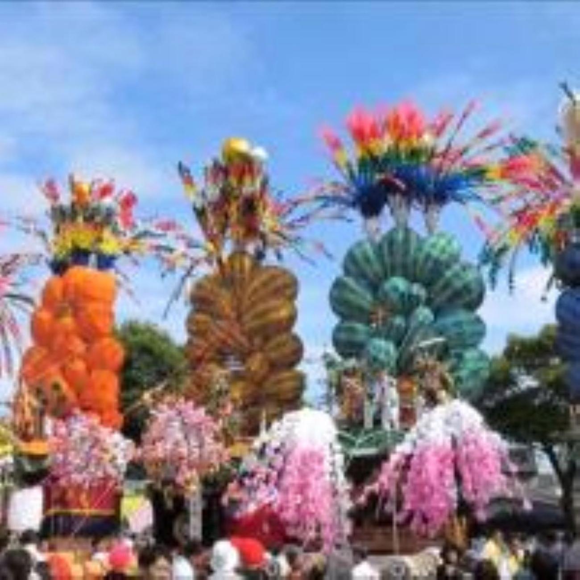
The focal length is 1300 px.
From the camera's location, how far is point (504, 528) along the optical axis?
4016 centimetres

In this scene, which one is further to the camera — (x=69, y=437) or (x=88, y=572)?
(x=69, y=437)

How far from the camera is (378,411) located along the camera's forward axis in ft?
113

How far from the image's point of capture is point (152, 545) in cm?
1286

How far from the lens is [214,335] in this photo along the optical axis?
123 feet

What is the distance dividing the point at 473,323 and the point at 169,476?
30.7 feet

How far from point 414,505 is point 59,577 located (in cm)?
1017

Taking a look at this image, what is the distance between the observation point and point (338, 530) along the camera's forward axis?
23.2 metres

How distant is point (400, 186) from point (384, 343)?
4463 mm

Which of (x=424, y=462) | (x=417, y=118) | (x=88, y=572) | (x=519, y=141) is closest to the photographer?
(x=88, y=572)

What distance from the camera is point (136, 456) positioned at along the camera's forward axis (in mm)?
34156

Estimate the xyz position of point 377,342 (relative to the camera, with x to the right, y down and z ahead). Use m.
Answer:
(2.40, 1.43, 35.62)

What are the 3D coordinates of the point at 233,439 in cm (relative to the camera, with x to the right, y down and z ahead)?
(-151, 398, 3466)

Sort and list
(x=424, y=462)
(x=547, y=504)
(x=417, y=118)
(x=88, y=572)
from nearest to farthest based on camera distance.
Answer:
(x=88, y=572)
(x=424, y=462)
(x=417, y=118)
(x=547, y=504)

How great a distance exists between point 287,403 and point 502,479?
48.1 ft

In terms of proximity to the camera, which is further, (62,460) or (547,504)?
(547,504)

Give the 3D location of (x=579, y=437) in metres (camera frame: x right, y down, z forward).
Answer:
(7.44, 3.78, 33.47)

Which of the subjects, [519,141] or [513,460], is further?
[513,460]

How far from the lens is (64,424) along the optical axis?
116 feet

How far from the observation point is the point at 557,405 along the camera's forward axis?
47938 millimetres

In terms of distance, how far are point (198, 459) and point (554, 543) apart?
2003cm

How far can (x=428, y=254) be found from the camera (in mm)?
36250

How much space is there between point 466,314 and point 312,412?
513 inches
